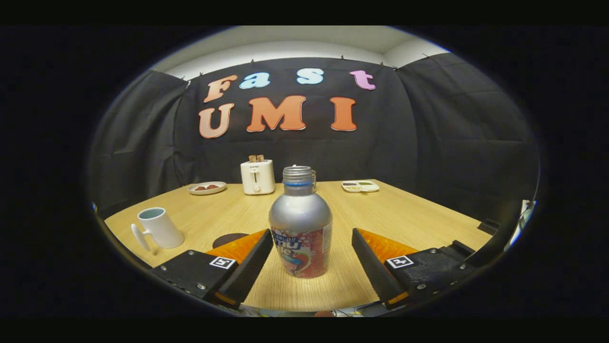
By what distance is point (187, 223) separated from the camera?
31.6 cm

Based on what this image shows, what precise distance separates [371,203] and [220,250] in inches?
19.01

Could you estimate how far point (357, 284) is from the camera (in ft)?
0.484

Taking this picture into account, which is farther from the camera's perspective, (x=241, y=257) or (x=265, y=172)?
(x=265, y=172)

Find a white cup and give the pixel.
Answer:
(159,228)

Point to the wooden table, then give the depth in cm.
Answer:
(408,214), 34.6 cm

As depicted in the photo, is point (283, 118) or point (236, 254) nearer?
point (236, 254)

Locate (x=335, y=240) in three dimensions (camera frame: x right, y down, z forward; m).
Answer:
(0.053, 0.154, 0.279)

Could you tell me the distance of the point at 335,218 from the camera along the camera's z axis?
0.391 meters

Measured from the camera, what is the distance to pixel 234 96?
2.796 ft

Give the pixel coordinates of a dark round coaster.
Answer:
(230, 238)

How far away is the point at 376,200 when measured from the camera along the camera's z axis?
1.668ft

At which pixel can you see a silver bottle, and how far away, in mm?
[299,224], 144 mm

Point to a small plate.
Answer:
(207, 188)

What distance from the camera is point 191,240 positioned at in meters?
0.232

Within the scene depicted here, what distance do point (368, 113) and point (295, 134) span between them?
1.605 feet

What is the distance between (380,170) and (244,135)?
0.918 meters

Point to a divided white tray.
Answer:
[359, 186]

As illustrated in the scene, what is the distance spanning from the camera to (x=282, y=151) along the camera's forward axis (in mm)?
914

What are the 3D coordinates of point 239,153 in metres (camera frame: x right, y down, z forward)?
(-0.459, -0.156, 0.926)

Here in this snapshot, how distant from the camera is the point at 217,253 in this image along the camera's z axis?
8.3 cm

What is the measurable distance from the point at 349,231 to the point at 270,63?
1243 mm
